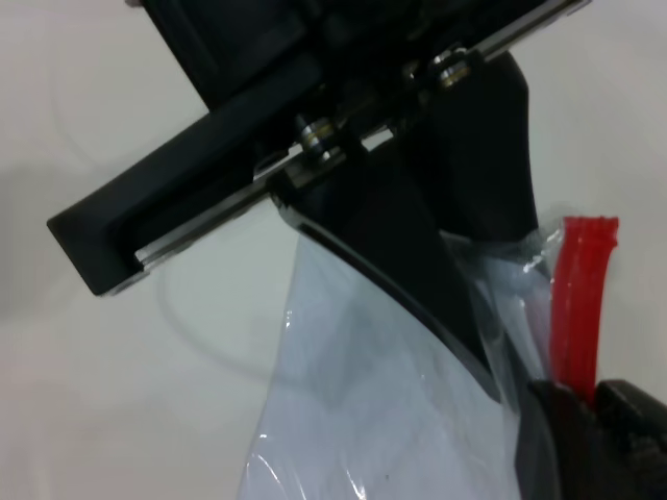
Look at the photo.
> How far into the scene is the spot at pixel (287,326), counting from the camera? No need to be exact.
0.32 metres.
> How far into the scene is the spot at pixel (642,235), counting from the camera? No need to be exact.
0.29 metres.
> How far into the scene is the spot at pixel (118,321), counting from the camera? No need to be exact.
0.35 metres.
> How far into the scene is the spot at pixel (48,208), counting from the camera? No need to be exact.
0.40 metres.
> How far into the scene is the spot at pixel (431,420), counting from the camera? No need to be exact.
0.28 metres.
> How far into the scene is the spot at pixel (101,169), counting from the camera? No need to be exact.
0.40 metres.
